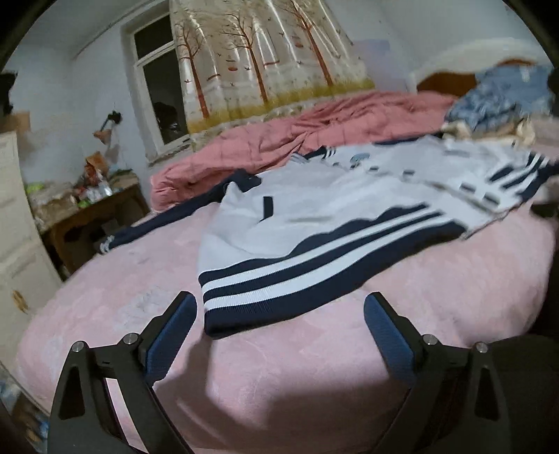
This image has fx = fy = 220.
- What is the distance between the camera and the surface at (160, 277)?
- About 21 centimeters from the camera.
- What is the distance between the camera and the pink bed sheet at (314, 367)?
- About 8 centimeters from the camera.
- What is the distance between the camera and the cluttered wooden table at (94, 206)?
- About 89 centimeters from the camera.
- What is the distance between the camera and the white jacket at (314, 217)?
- About 22 centimeters from the camera.
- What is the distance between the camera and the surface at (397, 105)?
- About 77 centimeters from the camera.
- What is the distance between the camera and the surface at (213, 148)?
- About 74 centimeters from the camera.
